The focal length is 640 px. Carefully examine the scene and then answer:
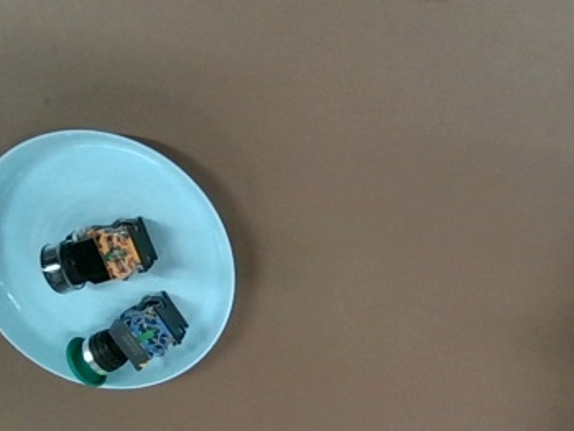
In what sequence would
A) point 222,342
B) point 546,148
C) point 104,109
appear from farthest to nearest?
1. point 222,342
2. point 104,109
3. point 546,148

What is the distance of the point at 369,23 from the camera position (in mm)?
392

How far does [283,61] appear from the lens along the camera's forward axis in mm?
403

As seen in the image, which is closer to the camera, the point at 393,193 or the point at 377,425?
the point at 393,193

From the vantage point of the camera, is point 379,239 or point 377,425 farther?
point 377,425

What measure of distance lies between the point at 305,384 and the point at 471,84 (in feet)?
0.775

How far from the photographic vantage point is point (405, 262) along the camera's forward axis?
42.8 centimetres

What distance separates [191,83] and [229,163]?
0.055 metres

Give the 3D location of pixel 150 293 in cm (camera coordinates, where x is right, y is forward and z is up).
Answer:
(-9.6, 45.2, -5.6)

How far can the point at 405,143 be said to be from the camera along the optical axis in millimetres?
407

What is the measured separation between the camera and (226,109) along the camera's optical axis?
415 millimetres

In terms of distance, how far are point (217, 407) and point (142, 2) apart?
283 mm

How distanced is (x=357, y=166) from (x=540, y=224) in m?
0.125

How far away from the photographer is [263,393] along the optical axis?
467 millimetres

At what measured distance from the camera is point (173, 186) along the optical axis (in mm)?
430

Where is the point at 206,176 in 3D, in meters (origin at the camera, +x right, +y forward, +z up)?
(-0.052, 0.428, 0.025)

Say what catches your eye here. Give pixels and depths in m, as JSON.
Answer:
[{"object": "orange switch", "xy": [101, 254], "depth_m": 0.419}]

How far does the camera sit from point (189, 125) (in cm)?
42.1
